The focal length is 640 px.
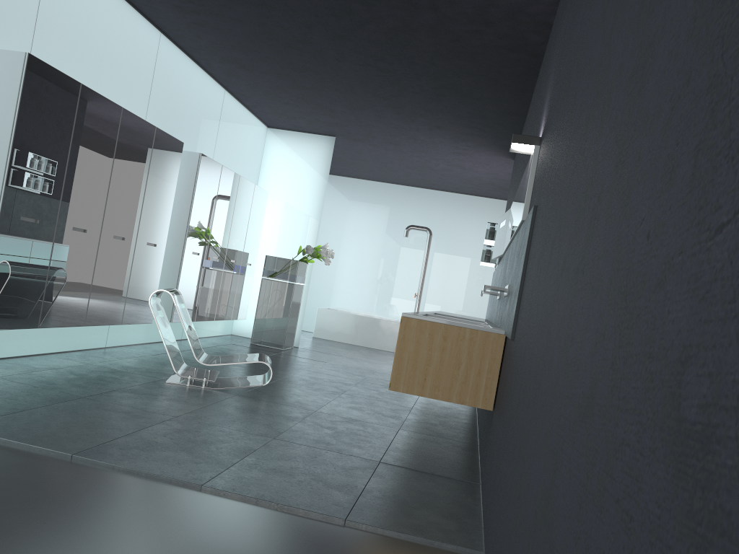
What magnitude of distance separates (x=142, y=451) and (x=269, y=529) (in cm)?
119

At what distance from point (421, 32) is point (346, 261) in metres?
9.05

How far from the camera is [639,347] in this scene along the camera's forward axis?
1022 millimetres

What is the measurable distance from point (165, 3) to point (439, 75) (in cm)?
306

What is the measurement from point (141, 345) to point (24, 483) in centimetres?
532

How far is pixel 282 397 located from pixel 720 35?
5.85 meters

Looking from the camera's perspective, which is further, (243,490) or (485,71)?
(485,71)

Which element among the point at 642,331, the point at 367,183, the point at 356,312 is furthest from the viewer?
the point at 367,183

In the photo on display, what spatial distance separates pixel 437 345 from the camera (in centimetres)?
447

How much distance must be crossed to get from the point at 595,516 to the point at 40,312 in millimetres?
5646

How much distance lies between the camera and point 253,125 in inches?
426

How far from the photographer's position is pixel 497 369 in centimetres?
440

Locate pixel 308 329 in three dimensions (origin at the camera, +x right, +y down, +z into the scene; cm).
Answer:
(-145, 91, 1518)

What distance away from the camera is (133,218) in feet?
22.6

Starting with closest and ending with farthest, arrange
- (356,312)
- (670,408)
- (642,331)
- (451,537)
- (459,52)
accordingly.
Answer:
1. (670,408)
2. (642,331)
3. (451,537)
4. (459,52)
5. (356,312)

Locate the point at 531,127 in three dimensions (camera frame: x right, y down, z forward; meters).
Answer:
(1.61, -1.63, 6.37)

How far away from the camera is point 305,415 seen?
5704 mm

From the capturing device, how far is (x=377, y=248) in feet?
49.1

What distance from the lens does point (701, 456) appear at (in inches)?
27.5

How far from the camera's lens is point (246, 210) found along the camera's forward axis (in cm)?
1007

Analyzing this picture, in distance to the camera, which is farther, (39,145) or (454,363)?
(39,145)

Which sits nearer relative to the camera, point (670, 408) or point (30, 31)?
point (670, 408)

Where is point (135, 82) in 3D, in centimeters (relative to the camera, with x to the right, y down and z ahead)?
(-263, -234, 719)
